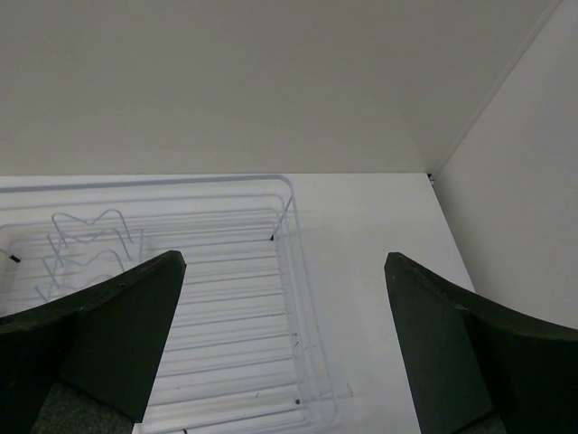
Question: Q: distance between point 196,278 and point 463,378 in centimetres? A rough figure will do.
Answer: Best guess: 47 cm.

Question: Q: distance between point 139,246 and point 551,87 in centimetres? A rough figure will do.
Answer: Best guess: 60 cm.

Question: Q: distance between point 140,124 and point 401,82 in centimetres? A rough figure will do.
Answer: Best guess: 38 cm.

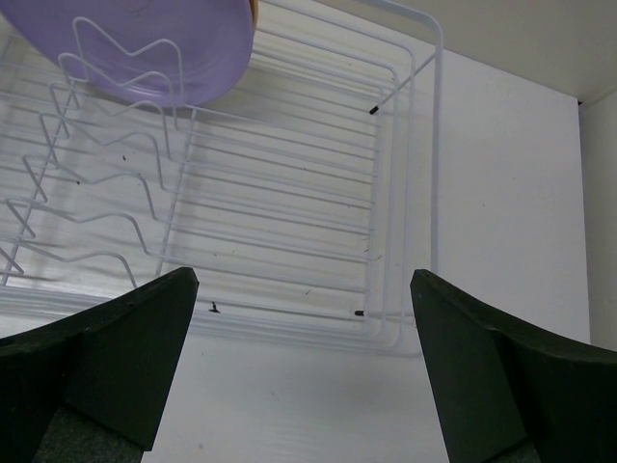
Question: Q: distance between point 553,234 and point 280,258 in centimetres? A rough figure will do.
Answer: Best guess: 36 cm.

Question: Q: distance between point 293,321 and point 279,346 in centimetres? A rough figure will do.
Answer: Best guess: 3 cm.

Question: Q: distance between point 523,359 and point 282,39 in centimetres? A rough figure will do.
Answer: Best guess: 45 cm.

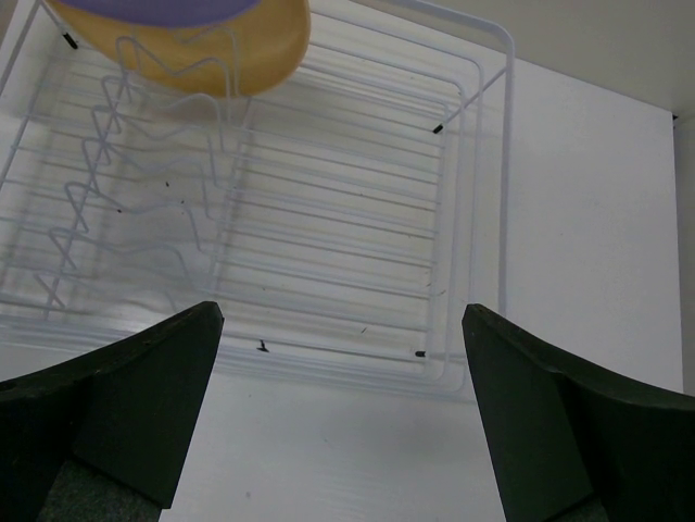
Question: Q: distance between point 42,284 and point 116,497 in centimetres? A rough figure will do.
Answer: Best guess: 32 cm.

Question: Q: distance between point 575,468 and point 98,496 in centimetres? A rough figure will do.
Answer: Best guess: 9 cm.

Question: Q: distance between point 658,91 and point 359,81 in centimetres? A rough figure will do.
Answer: Best guess: 38 cm.

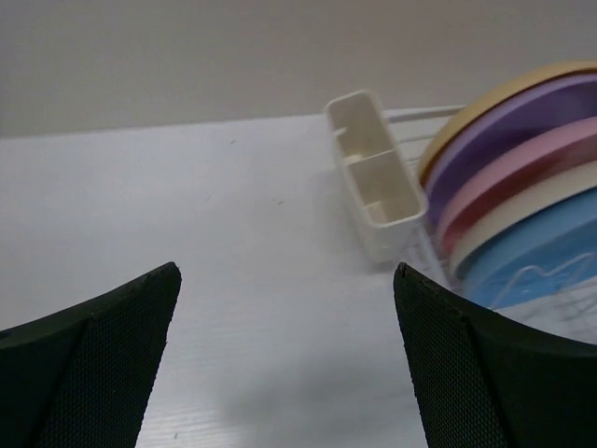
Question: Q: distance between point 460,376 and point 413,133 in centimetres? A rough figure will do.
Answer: Best guess: 47 cm.

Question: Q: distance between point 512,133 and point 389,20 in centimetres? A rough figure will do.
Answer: Best guess: 19 cm.

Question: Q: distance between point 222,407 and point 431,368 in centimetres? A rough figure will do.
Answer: Best guess: 28 cm.

